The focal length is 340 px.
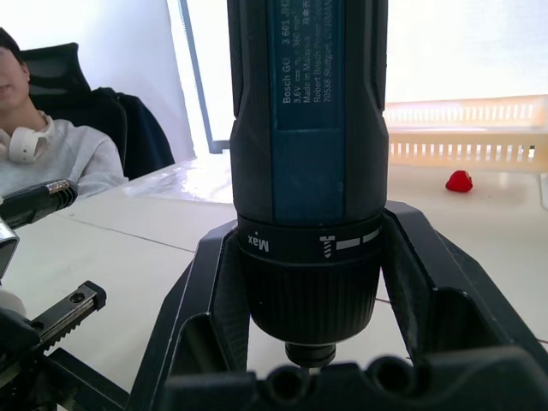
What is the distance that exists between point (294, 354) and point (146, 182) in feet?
1.968

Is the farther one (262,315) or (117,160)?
(117,160)

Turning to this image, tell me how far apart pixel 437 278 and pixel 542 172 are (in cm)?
41.4

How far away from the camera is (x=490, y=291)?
6.1 cm

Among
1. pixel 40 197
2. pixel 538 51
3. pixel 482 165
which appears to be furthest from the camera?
pixel 538 51

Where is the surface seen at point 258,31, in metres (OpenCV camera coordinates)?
(-0.003, -0.034, 0.065)

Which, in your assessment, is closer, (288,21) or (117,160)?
(288,21)

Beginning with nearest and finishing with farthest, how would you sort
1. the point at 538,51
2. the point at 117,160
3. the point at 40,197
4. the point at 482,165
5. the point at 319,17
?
the point at 319,17 → the point at 40,197 → the point at 482,165 → the point at 538,51 → the point at 117,160

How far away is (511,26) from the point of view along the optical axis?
582 mm

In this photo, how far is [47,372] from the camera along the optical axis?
0.136 m

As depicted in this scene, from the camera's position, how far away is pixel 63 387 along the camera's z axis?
135mm

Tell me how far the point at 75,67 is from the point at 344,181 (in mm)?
1024

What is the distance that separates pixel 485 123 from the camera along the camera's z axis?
2.062ft

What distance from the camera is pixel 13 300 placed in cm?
15.3

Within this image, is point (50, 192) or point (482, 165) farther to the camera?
point (482, 165)

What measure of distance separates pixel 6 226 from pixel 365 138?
0.428ft

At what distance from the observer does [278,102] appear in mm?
67

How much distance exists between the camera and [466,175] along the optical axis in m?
0.425

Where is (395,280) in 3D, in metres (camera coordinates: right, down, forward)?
(0.028, 0.017, 0.076)

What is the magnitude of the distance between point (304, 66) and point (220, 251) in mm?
43

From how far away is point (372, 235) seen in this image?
7.5 cm

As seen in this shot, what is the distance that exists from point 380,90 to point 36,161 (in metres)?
0.960

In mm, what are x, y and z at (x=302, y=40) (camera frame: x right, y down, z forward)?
(6, -32, 63)
